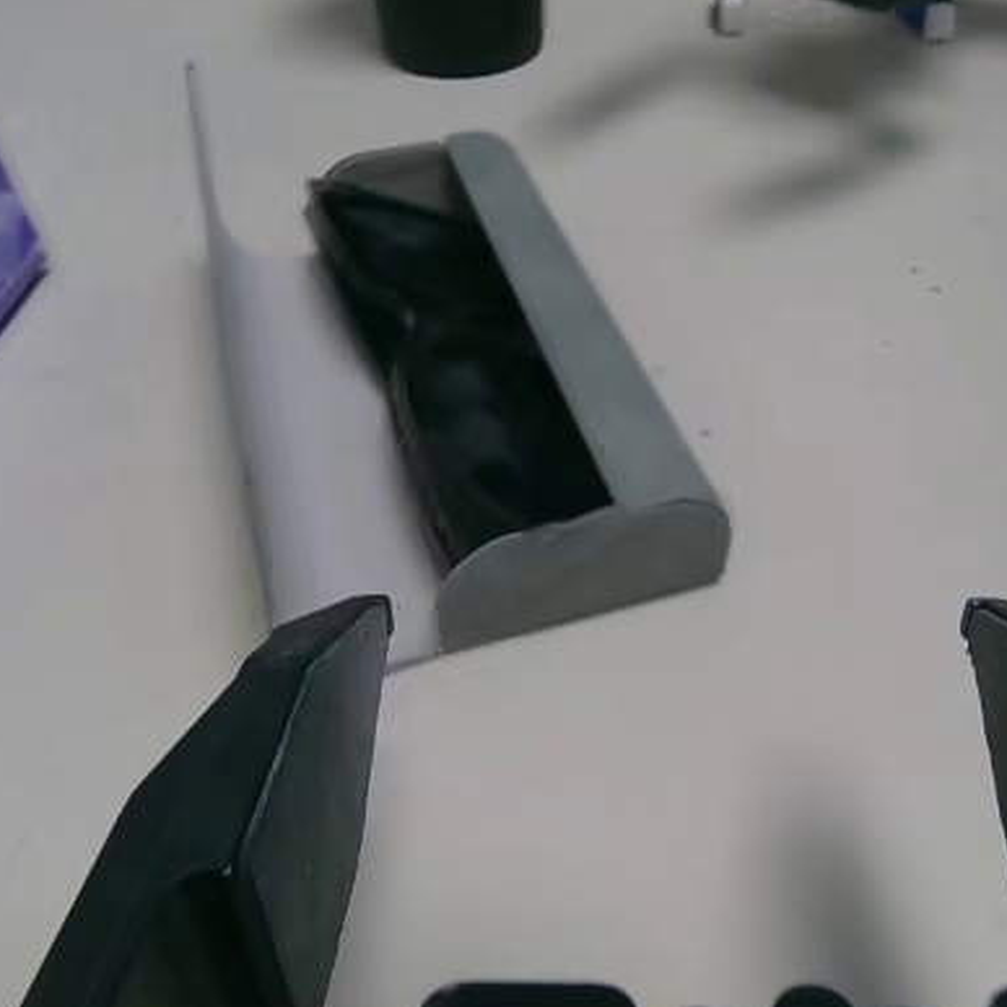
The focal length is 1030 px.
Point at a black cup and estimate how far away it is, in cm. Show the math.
Location: (458, 9)
Edge pixels: (377, 11), (541, 11)
Apparent size = 541 - 377 = 164 px
True size ≈ 5.7 cm
Depth = focal length * true size / apparent size = 1030 * 5.7 / 164 = 35.8 cm
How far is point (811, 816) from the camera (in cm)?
16.3
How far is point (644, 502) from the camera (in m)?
0.18
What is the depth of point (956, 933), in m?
0.15
